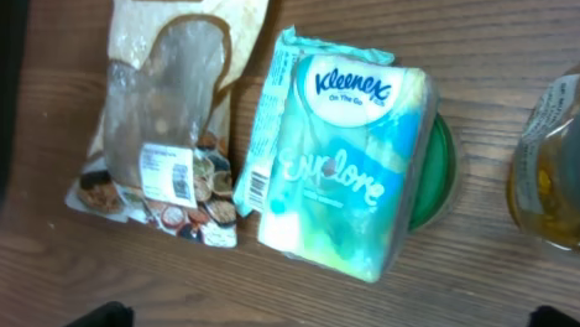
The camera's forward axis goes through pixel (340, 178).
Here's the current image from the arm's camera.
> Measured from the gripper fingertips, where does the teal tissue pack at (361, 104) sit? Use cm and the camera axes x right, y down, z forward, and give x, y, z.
(0.8, -6.0, 4.4)
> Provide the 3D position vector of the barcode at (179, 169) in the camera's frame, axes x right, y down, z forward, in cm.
(-10.5, -0.6, 26.3)
